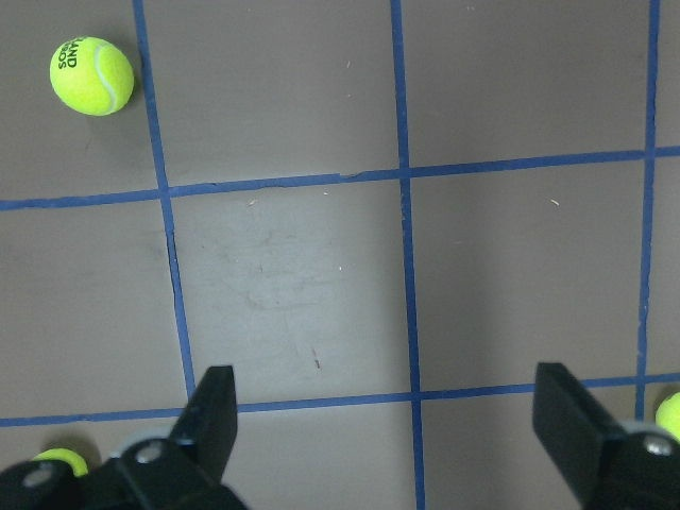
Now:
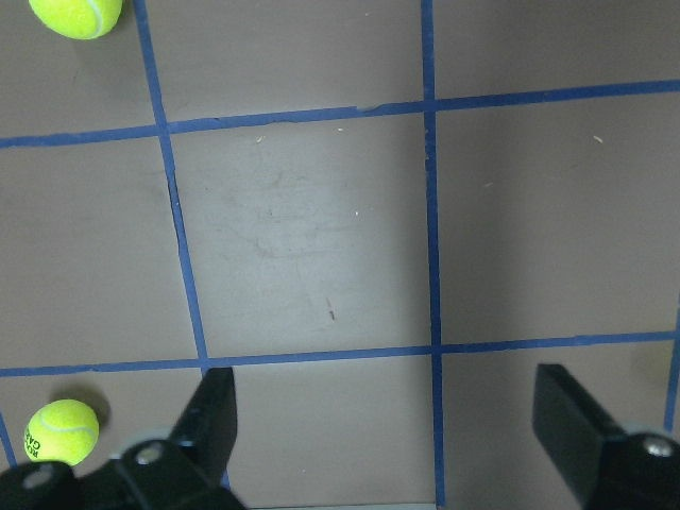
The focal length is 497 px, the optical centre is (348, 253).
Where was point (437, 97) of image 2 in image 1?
[411, 165]
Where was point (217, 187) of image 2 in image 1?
[212, 245]
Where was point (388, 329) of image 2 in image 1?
[370, 377]
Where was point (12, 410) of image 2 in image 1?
[3, 461]
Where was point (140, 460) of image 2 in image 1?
on the gripper
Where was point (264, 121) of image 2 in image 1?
[256, 186]
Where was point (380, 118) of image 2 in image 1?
[361, 184]
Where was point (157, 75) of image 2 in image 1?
[161, 146]
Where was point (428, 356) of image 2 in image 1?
[408, 403]
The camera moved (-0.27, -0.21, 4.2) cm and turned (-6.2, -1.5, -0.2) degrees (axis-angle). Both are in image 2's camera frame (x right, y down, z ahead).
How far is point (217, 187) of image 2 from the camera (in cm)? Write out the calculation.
In image 1: (212, 245)
Lens distortion: small
With the camera's turn undone = (212, 245) rotated by (6.2, 1.5, 0.2) degrees = (225, 191)
Parallax in x = 225 − 217 = 8 px, too small to triangulate
Depth by eye ≈ 46.3 cm
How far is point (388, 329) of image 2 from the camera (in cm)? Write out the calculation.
In image 1: (370, 377)
Lens distortion: small
With the camera's turn undone = (370, 377) rotated by (6.2, 1.5, 0.2) degrees = (382, 321)
Parallax in y = 321 − 329 = -8 px, too small to triangulate
Depth by eye ≈ 50.0 cm
